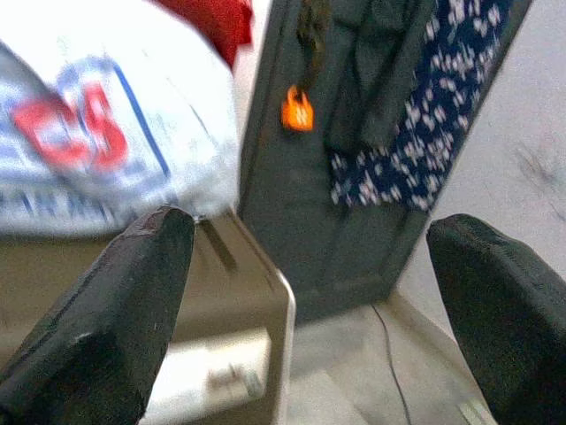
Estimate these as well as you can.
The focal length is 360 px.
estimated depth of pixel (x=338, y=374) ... 107.6 cm
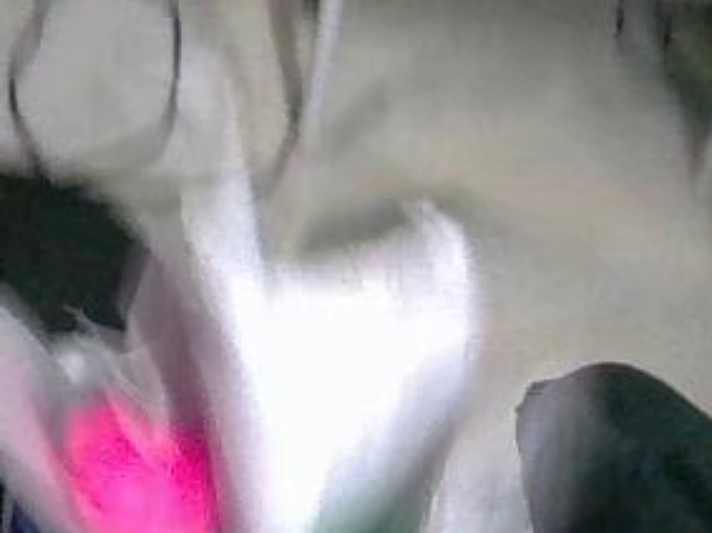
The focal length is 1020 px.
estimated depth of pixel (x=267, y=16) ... 98.5 cm
